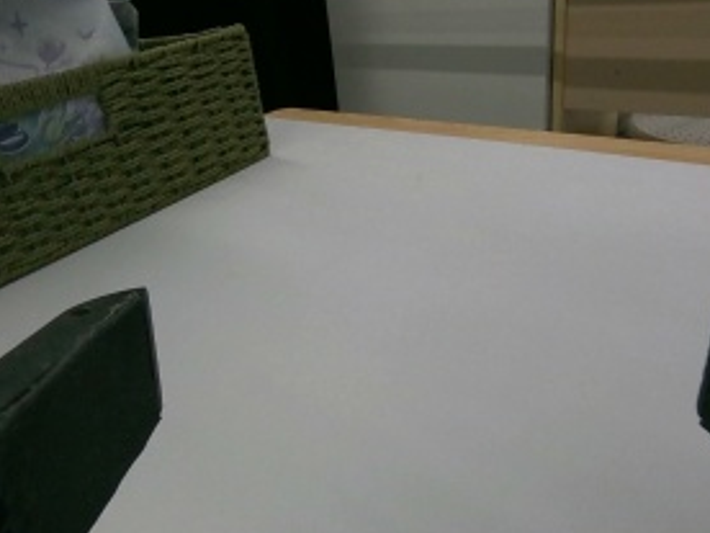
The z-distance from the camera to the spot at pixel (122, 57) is 0.418 m.
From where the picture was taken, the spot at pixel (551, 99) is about 1.512 m away.
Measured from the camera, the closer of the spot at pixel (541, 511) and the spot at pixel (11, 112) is the spot at pixel (541, 511).
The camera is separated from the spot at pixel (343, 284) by 0.327 m.
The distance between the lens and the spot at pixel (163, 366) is 0.285 m.
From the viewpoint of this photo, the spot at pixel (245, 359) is 0.280 m away.
